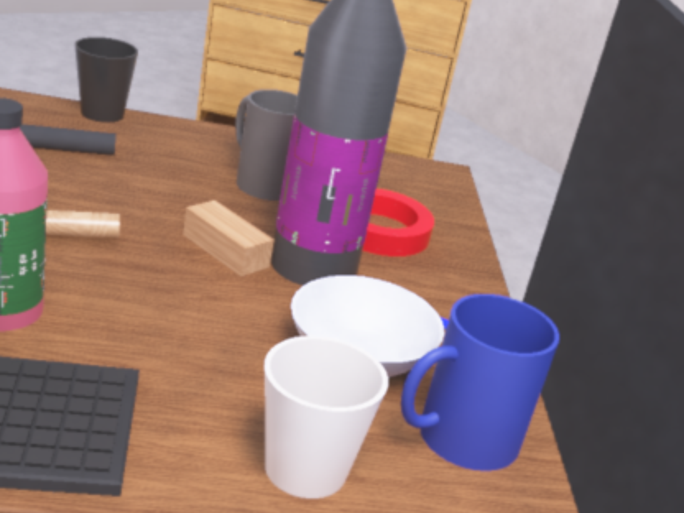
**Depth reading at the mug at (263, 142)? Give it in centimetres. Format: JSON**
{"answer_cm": 106.8}

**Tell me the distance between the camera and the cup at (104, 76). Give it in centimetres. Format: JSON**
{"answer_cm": 116.3}

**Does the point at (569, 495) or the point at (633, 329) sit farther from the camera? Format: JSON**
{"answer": "point at (633, 329)"}

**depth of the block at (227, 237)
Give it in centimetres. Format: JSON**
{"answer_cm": 94.7}

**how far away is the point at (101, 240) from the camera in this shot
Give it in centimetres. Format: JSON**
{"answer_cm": 95.8}

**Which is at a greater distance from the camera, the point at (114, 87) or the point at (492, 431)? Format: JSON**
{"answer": "point at (114, 87)"}

